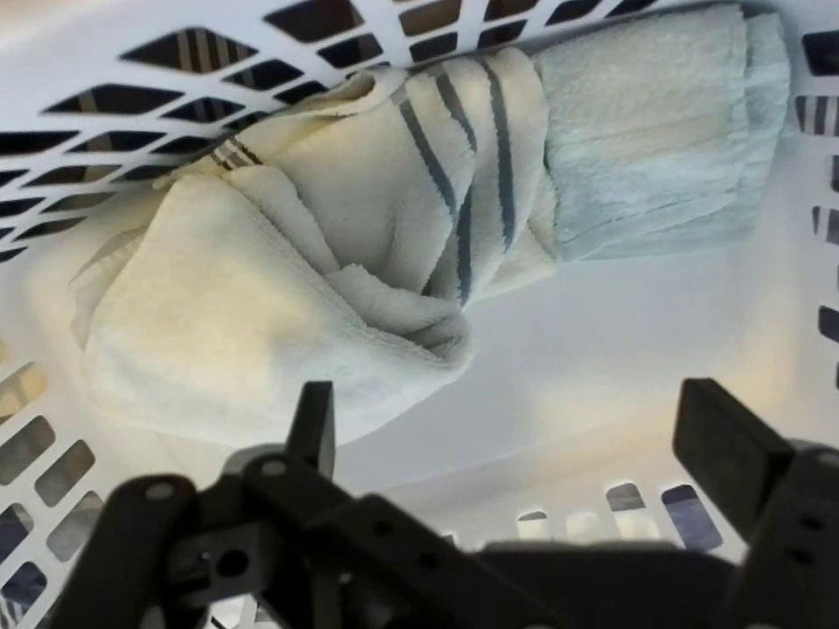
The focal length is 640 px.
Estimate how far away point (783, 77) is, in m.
0.329
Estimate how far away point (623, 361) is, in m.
0.423
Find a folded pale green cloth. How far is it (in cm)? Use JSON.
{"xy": [648, 140], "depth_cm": 34.8}
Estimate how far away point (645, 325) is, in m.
0.413
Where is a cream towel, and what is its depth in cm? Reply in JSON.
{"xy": [201, 315], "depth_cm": 31.4}
